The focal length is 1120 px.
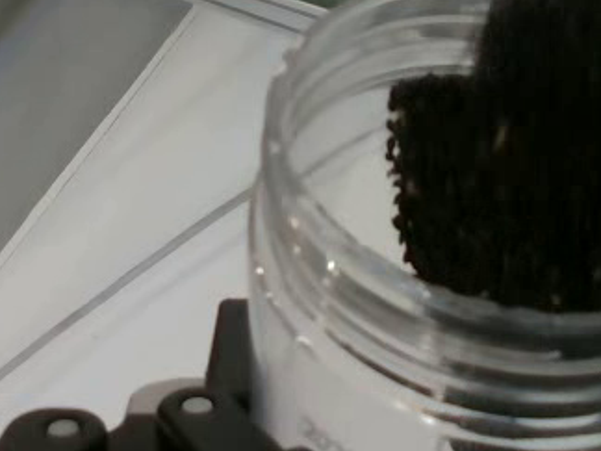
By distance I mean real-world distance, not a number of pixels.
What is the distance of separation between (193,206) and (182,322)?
101 mm

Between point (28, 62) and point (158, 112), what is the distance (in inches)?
8.38

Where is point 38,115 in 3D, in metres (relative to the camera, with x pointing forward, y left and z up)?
(1.033, 0.246, 0.102)

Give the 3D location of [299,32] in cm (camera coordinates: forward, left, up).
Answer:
(86.4, 0.0, 15.0)

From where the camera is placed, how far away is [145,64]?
0.992m

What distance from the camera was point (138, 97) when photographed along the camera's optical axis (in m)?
0.972

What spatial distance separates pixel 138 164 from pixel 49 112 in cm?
15.3

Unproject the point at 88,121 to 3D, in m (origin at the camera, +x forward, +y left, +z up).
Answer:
(0.989, 0.190, 0.093)

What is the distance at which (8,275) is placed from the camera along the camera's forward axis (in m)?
0.932

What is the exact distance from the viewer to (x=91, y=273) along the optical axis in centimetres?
88.2

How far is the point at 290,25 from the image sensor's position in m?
0.858

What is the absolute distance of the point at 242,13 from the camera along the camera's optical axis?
2.997 feet

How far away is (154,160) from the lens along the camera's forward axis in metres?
0.917

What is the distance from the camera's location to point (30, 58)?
1.088 m

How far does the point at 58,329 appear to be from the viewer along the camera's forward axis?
869 mm
